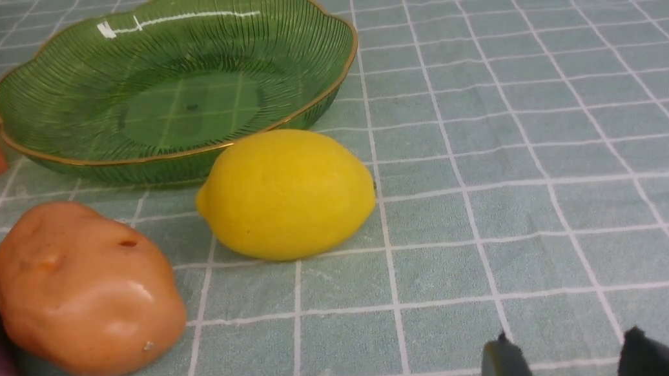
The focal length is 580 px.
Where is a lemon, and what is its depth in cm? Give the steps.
Position in the image: (288, 193)
Edges: (219, 240), (348, 151)
Span in pixels = sqrt((348 - 219)^2 + (240 - 151)^2) = 157 px
True span ≈ 8.0 cm
Distance = focal length * true span / span in pixels = 580 * 8.0 / 157 = 29.6 cm
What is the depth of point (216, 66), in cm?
48.6
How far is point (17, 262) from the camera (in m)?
0.246
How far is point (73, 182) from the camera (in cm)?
38.4
